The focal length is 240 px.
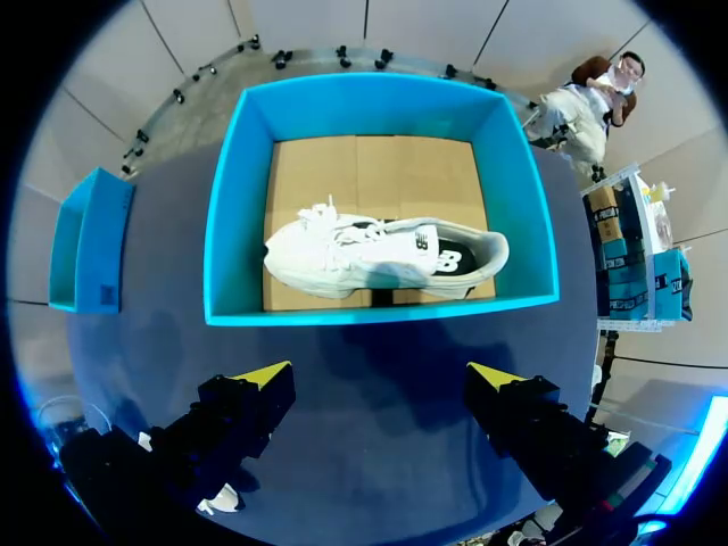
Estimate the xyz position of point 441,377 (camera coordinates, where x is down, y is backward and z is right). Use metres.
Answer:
(0.148, -0.335, 0.094)

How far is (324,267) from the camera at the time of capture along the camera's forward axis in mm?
251

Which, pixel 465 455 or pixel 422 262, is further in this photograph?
pixel 465 455

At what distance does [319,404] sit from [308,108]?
17.21 inches

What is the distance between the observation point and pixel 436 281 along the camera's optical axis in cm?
24.3

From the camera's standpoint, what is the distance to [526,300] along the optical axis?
21.2 cm

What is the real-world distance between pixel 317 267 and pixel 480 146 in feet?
1.11

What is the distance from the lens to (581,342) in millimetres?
367

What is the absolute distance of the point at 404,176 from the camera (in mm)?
354

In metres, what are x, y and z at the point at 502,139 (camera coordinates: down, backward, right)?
(-0.208, -0.277, 0.181)

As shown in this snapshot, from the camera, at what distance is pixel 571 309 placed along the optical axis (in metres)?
0.37

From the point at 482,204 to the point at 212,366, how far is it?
1.727 ft

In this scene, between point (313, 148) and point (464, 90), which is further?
point (313, 148)

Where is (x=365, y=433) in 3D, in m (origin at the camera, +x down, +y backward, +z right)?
(0.240, -0.317, -0.023)

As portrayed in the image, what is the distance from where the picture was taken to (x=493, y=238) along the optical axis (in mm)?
236

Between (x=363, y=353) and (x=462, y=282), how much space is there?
170 millimetres

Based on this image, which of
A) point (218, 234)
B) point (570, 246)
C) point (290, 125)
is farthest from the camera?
point (570, 246)

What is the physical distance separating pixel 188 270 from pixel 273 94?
1.016ft

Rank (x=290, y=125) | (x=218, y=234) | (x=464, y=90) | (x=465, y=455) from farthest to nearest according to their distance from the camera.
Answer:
(x=465, y=455), (x=290, y=125), (x=464, y=90), (x=218, y=234)

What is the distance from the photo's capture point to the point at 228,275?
0.22m

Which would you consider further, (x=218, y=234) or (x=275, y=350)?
(x=275, y=350)

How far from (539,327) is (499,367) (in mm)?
109

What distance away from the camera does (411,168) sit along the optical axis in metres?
0.36
